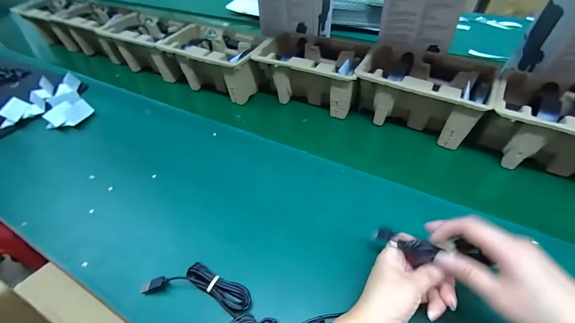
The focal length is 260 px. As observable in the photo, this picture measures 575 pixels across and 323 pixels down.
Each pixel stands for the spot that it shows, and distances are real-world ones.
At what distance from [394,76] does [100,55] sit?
892 mm

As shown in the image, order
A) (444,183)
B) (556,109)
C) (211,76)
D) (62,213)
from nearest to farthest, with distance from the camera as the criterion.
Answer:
(556,109), (62,213), (444,183), (211,76)

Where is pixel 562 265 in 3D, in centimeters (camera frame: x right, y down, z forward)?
(34.8, 13.2, 33.4)

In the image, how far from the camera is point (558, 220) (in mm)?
430

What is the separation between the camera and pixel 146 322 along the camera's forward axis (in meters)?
0.32

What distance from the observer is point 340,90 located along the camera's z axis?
0.51 meters

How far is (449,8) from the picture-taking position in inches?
20.44

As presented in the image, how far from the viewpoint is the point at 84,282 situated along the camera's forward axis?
0.35m

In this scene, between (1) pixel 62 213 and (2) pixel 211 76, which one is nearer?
(1) pixel 62 213

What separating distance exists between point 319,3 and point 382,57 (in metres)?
0.22

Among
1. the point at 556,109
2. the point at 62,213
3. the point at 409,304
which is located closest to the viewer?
the point at 409,304

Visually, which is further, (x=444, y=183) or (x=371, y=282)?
(x=444, y=183)

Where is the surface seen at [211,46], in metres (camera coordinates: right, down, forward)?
(-0.188, -0.284, 0.650)

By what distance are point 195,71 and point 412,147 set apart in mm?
513

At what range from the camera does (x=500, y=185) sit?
466 millimetres

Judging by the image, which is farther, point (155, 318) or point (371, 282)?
point (155, 318)

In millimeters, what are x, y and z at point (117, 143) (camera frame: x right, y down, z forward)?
(-349, -37, 543)

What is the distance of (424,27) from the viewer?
21.85 inches

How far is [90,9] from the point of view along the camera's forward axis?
2.695 feet

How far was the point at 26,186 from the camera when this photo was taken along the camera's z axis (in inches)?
18.19

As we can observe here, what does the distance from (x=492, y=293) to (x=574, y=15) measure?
20.04 inches

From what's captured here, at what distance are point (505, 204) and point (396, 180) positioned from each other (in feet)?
0.61

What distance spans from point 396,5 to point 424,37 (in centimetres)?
9.5
